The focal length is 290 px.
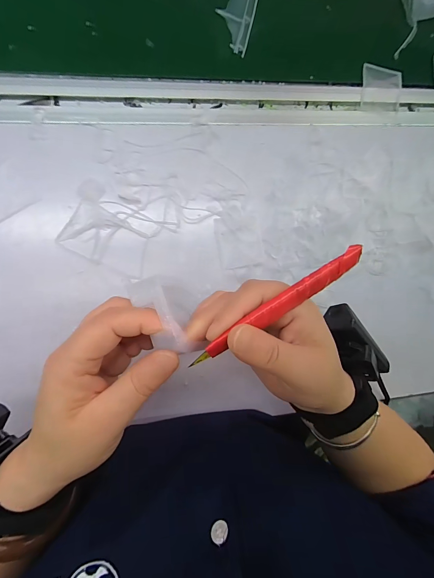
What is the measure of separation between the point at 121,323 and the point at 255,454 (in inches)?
7.06

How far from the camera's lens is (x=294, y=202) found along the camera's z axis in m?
0.294

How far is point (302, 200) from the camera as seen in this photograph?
29.6 cm

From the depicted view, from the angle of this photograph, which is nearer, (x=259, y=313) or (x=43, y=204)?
(x=259, y=313)

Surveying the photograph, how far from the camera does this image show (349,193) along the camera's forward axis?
304 mm

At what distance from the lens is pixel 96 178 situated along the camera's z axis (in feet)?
0.878

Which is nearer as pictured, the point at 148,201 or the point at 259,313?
the point at 259,313

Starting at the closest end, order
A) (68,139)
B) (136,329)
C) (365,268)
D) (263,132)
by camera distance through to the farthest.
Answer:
(136,329), (68,139), (263,132), (365,268)

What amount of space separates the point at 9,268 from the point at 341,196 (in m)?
0.328

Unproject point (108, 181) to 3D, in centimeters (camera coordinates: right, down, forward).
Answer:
(-10.1, -10.0, 26.9)

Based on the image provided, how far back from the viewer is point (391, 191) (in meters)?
0.312

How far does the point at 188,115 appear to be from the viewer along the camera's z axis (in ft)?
0.915

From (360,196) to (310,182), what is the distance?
0.056 m

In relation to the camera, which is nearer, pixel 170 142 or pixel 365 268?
pixel 170 142

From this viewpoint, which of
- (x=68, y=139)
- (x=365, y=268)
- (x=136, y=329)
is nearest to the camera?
(x=136, y=329)

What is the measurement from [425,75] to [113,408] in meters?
0.456

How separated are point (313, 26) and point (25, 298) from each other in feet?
1.456

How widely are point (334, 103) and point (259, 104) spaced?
8.4cm

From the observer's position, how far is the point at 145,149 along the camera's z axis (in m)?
0.271

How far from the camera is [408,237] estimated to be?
0.318m

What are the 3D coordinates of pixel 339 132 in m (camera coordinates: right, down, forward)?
(0.128, -0.163, 0.303)

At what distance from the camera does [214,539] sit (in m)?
0.168

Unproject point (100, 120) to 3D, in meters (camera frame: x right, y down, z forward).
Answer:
(-0.108, -0.155, 0.267)
